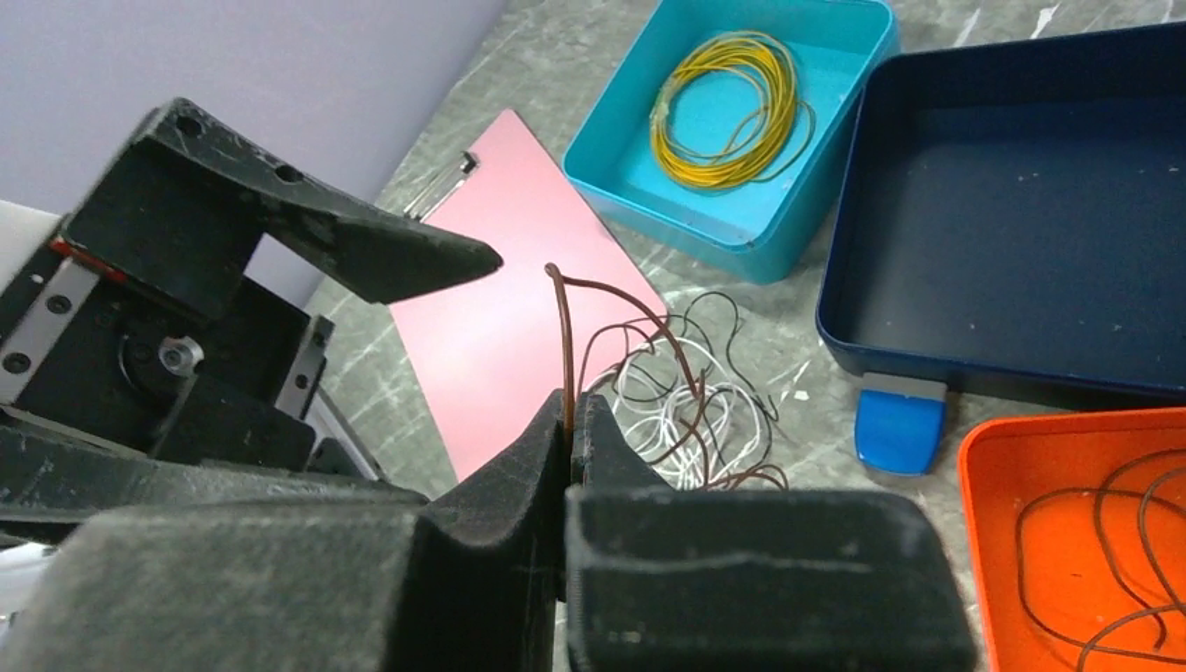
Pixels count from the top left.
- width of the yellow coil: 4.6 inches
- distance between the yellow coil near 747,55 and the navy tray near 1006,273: 9.8 inches
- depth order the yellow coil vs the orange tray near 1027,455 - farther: the yellow coil
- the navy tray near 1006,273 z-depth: 13.4 inches
